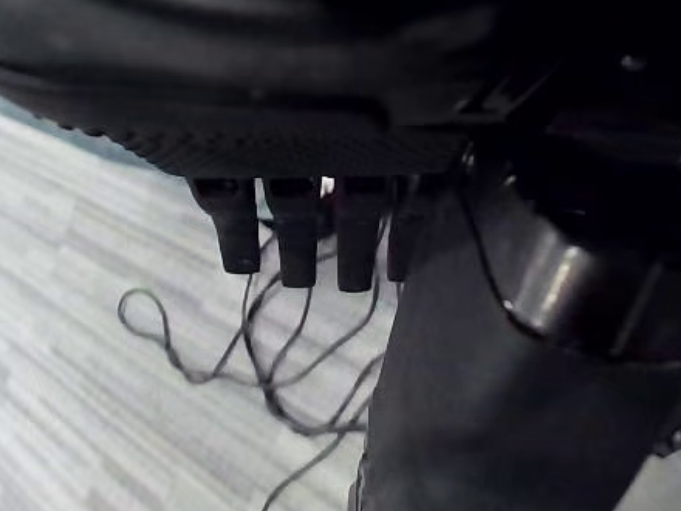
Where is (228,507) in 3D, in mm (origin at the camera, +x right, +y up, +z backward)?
(-179, -403, -713)

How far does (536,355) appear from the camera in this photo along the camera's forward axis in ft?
0.17

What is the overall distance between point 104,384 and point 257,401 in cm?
35.3

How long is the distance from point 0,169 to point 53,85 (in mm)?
1349

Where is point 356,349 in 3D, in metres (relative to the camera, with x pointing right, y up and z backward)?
(0.025, -0.137, -0.669)

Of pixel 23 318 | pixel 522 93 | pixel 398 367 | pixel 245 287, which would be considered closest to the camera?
pixel 522 93

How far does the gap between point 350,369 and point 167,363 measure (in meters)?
0.36

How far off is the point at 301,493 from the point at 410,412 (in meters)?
0.68

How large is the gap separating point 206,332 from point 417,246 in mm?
769

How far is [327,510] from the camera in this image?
64.0cm

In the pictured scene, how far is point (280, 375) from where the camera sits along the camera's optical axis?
71.6cm

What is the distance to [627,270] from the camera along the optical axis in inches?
1.73

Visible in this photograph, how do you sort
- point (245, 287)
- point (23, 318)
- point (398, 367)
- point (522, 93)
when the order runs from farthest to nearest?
point (23, 318) > point (245, 287) > point (398, 367) > point (522, 93)

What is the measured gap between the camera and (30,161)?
110.5 centimetres

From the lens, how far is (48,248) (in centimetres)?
102.3

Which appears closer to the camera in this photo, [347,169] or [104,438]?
[347,169]

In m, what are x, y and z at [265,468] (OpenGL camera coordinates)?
(-0.115, -0.331, -0.696)

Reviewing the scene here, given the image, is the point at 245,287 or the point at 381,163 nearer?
the point at 381,163

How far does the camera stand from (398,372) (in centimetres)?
7.7

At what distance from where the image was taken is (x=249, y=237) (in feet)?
0.46

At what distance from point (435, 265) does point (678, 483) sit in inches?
12.17

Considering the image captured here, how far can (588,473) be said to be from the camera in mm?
57
